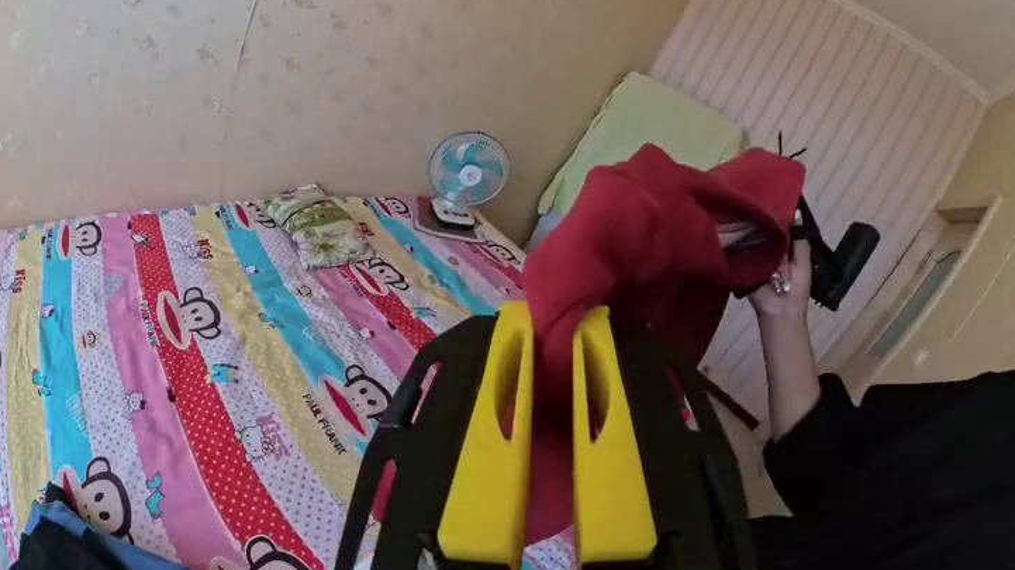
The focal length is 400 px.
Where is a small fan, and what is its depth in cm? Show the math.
Position in the image: (468, 173)
Opposite edges: (432, 152), (492, 198)
Span in pixels = sqrt((492 - 432)^2 + (198 - 152)^2) = 76 px
Real span ≈ 33.9 cm
Distance = focal length * real span / span in pixels = 400 * 33.9 / 76 = 178.4 cm
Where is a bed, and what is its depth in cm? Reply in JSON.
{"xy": [225, 368], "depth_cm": 70.3}
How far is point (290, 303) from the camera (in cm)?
96.1
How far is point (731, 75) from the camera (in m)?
2.431
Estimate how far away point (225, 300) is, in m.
0.834
